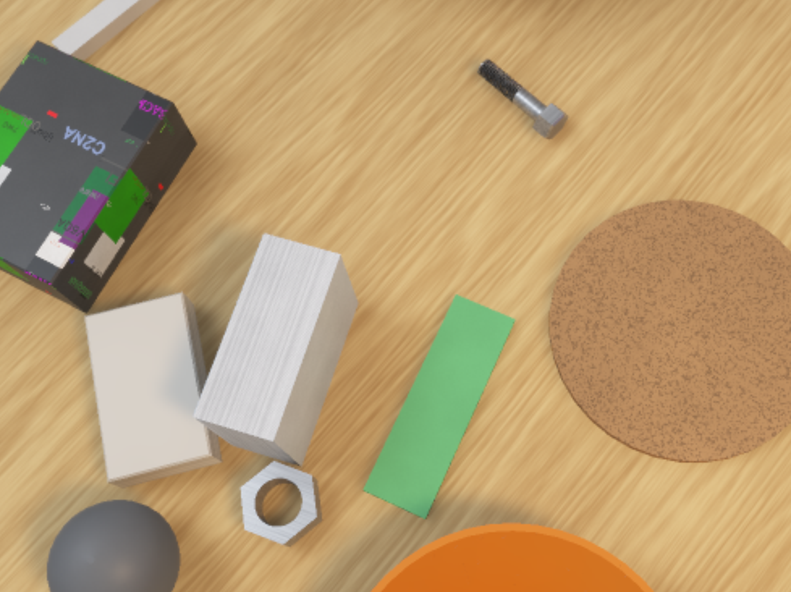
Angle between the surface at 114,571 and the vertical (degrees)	68°
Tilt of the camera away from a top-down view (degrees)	19°
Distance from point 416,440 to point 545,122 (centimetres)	13.8 cm
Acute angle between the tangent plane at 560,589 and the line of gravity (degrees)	39°
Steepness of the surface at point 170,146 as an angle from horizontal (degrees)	90°
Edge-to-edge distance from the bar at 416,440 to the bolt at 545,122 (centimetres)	7.5 cm
